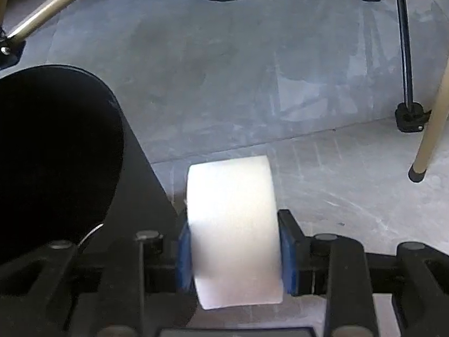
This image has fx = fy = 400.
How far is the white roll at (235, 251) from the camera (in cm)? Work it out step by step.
Physical size ~ 4.9 cm
Edges: (227, 160), (240, 305)
Size in the image = sqrt((240 - 227)**2 + (305 - 160)**2) = 146 px
Depth = focal length * physical size / size in the image = 400 * 4.9 / 146 = 13.4 cm
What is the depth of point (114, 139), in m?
0.38
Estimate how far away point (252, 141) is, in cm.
58.4
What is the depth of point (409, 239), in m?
0.46
